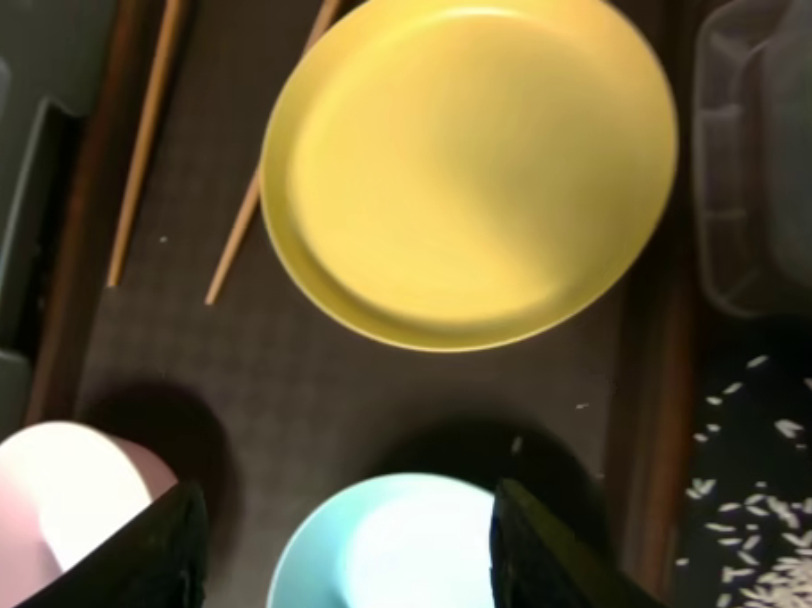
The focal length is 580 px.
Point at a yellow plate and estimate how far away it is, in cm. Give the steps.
Position in the image: (472, 143)
Edge pixels: (263, 175), (671, 175)
Apparent size = 671 - 263 = 408 px
Actual size ≈ 18.2 cm
Depth = focal length * actual size / apparent size = 580 * 18.2 / 408 = 25.9 cm
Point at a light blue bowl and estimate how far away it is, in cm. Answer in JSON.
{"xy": [379, 580], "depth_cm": 25.7}
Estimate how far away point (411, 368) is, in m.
0.27
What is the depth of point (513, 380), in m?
0.26
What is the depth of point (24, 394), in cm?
33.5
